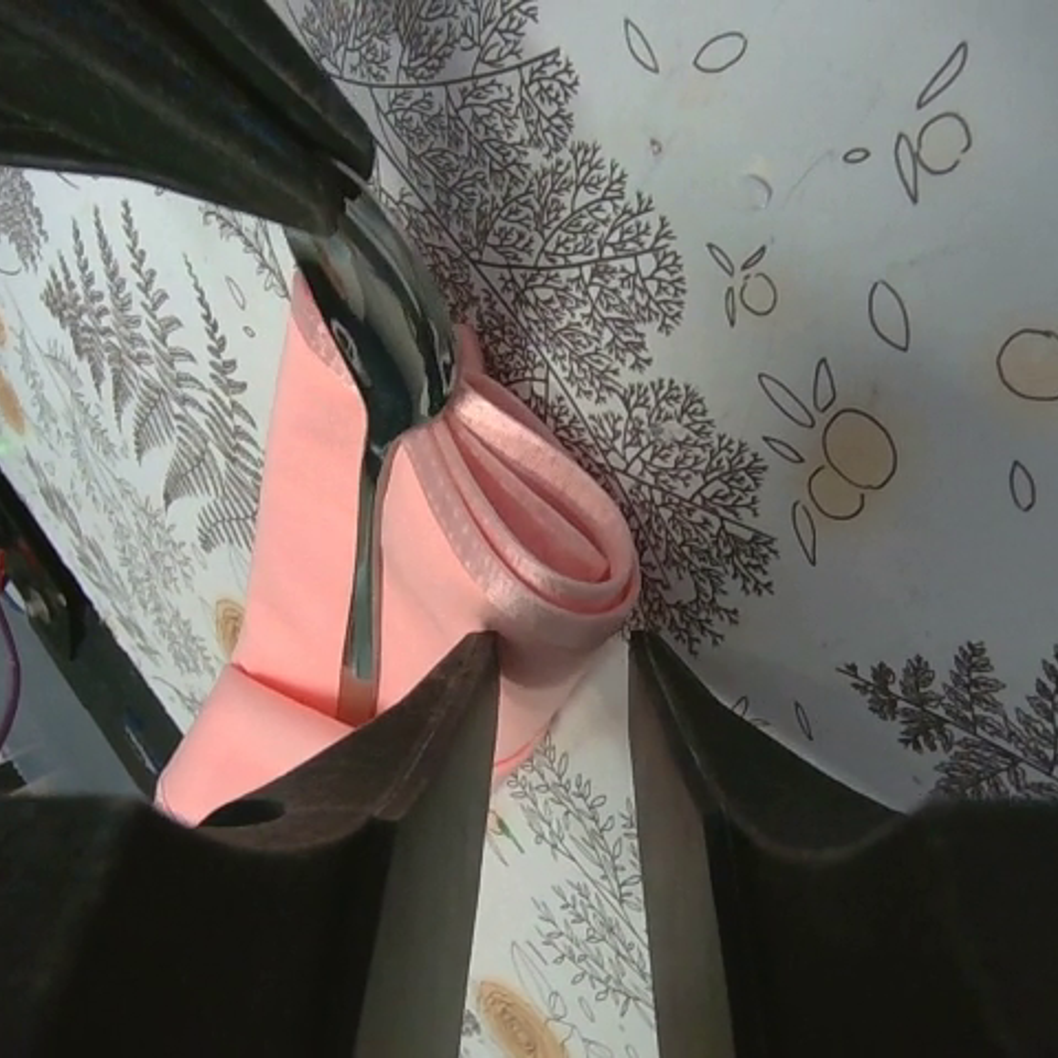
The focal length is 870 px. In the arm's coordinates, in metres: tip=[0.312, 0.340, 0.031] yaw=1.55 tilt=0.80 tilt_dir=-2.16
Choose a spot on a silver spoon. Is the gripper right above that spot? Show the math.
Silver spoon: pixel (375, 292)
Going straight down, the gripper lands at: (561, 649)
Offset right in the picture ≈ -0.023 m
Offset up in the picture ≈ 0.060 m
Picture right, in the arm's axes = (cos(yaw), sin(yaw)) = (cos(1.55), sin(1.55)) = (0.021, 1.000)
Picture up, in the arm's axes = (-sin(yaw), cos(yaw)) = (-1.000, 0.021)
Move = offset right · picture right + offset up · picture up = -0.023 · (0.021, 1.000) + 0.060 · (-1.000, 0.021) = (-0.060, -0.022) m
New position = tip + move = (0.312, 0.340) + (-0.060, -0.022) = (0.252, 0.318) m
Length of the move = √((-0.060)² + (-0.022)²) = 0.064 m
Lined up (within 0.02 m)? 0.064 ≥ 0.02, so no
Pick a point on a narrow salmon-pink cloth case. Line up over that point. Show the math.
Narrow salmon-pink cloth case: pixel (508, 541)
Going straight down, the gripper lands at: (561, 649)
Offset right in the picture ≈ -0.006 m
Offset up in the picture ≈ 0.021 m
Picture right, in the arm's axes = (cos(yaw), sin(yaw)) = (cos(1.55), sin(1.55)) = (0.021, 1.000)
Picture up, in the arm's axes = (-sin(yaw), cos(yaw)) = (-1.000, 0.021)
Move = offset right · picture right + offset up · picture up = -0.006 · (0.021, 1.000) + 0.021 · (-1.000, 0.021) = (-0.021, -0.006) m
New position = tip + move = (0.312, 0.340) + (-0.021, -0.006) = (0.291, 0.334) m
Length of the move = √((-0.021)² + (-0.006)²) = 0.022 m
Lined up already (within 0.02 m)? 0.022 ≥ 0.02, so no
